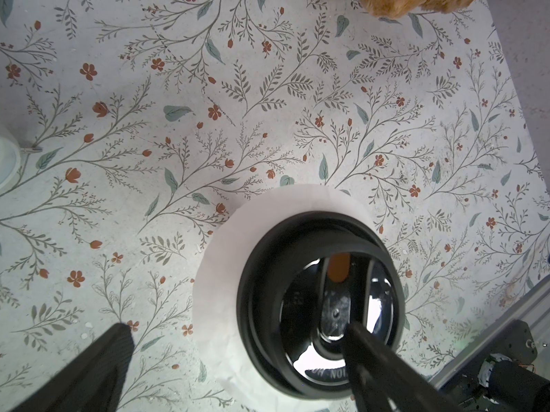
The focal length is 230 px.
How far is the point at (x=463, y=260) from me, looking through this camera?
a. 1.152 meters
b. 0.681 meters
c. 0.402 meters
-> c
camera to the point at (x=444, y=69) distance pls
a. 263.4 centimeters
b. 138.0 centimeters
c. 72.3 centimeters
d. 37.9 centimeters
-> d
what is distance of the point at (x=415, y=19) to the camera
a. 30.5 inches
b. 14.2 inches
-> b
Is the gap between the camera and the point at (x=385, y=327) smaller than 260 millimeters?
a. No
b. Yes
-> b
